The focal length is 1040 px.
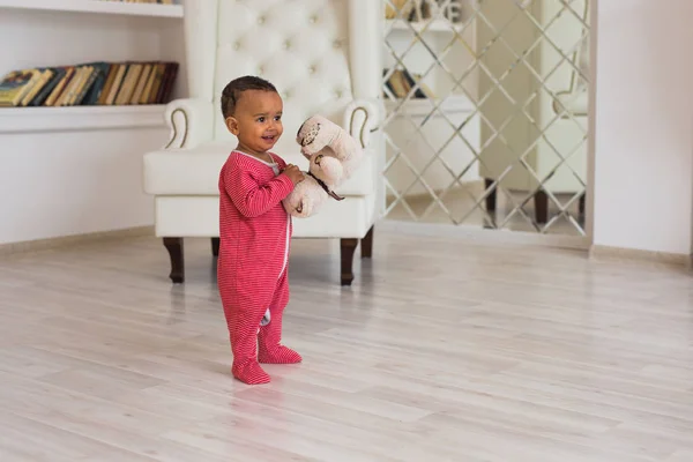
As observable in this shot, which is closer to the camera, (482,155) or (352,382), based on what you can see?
(352,382)

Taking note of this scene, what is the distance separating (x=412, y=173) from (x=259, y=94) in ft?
7.42

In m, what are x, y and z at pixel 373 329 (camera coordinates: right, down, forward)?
(0.07, 0.25, 2.63)

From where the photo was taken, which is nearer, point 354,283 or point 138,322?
point 138,322

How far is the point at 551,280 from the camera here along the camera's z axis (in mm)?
3275

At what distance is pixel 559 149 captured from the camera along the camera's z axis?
3996 millimetres

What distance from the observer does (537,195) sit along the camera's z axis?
4.10 metres

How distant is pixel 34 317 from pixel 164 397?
927 mm

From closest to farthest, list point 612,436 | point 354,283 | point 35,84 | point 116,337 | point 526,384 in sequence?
point 612,436 → point 526,384 → point 116,337 → point 354,283 → point 35,84

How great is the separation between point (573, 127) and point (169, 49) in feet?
6.02

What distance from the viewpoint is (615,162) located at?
362 centimetres

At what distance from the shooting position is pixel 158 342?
255 cm

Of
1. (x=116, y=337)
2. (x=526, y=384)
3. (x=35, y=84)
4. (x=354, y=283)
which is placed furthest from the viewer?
(x=35, y=84)

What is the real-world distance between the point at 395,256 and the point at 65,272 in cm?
116

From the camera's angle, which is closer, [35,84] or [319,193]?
[319,193]

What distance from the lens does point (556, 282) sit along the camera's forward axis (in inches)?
127

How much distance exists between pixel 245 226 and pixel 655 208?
1866 millimetres

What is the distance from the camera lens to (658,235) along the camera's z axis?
3.54 metres

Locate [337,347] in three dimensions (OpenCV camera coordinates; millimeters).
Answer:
(-21, 276, 2465)

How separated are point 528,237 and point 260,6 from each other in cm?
134

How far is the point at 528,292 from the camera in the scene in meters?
3.08

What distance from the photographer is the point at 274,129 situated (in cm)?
215

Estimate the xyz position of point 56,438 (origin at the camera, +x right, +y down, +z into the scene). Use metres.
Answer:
(-0.51, 0.37, 1.83)
